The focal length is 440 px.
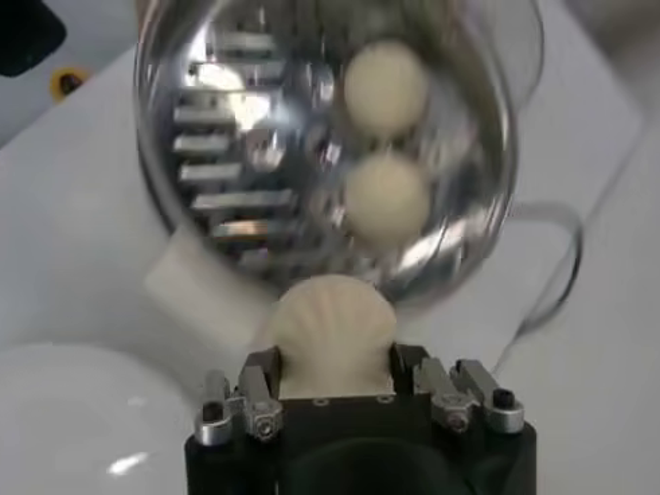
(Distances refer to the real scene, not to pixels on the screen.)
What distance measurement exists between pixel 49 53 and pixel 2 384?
0.776m

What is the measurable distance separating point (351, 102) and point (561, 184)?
462 mm

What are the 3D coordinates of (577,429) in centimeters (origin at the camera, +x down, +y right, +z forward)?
(19.2, 26.0, 46.8)

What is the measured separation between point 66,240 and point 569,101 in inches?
28.91

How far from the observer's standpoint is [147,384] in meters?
0.431

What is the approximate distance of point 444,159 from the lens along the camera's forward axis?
0.435 metres

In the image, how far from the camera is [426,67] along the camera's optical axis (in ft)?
1.420

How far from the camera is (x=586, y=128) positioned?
72.3 cm

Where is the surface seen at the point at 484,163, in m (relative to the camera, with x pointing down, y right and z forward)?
(-0.075, 0.138, 0.401)

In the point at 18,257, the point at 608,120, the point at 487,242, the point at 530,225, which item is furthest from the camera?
the point at 608,120

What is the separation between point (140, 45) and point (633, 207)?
0.700 m

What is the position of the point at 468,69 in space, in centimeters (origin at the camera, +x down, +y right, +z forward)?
(-16.1, 12.5, 40.6)

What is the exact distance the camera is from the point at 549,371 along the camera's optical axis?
1.824ft

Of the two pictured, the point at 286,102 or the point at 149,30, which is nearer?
the point at 149,30

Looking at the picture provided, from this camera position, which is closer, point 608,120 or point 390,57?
point 390,57

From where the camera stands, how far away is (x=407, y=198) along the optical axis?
0.361 metres

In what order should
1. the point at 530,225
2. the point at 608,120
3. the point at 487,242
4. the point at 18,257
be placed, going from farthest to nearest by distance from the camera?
1. the point at 608,120
2. the point at 530,225
3. the point at 18,257
4. the point at 487,242

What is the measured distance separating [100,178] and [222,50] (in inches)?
7.70

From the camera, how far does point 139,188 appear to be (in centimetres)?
46.3

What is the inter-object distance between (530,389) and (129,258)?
499 mm

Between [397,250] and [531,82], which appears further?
[531,82]

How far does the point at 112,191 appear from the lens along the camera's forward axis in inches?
17.77

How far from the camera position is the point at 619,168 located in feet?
2.451
